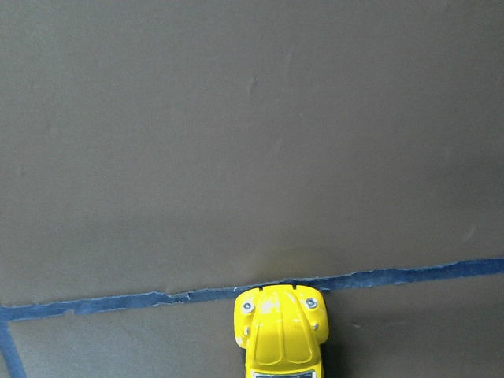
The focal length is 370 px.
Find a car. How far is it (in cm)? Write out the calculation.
Pixel: (280, 319)
Opposite edges: (234, 331), (327, 331)
Size in the image = 327 − 234 = 93 px
Physical size ≈ 4.6 cm
Depth = focal length × physical size ÷ size in the image = 370 × 4.6 ÷ 93 = 18.3 cm
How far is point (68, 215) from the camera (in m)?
0.19
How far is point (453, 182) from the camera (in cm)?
18.0
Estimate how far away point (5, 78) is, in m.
0.17
